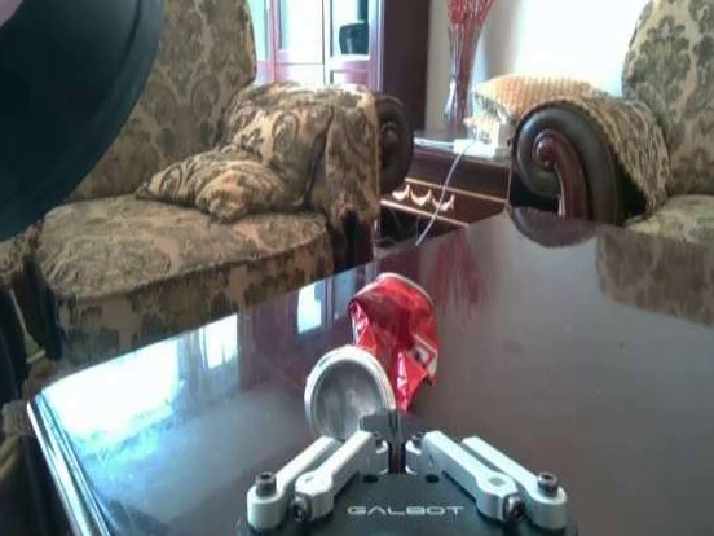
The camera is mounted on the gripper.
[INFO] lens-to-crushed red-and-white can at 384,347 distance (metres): 0.257
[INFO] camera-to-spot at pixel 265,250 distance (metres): 0.856
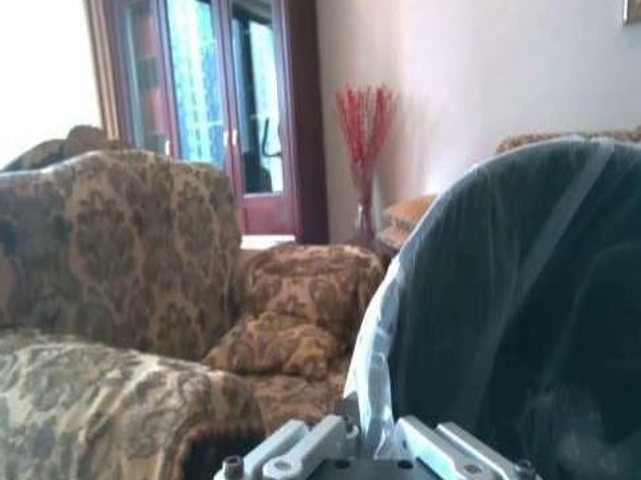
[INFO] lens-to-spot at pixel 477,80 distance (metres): 2.569
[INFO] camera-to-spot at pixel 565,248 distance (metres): 0.225
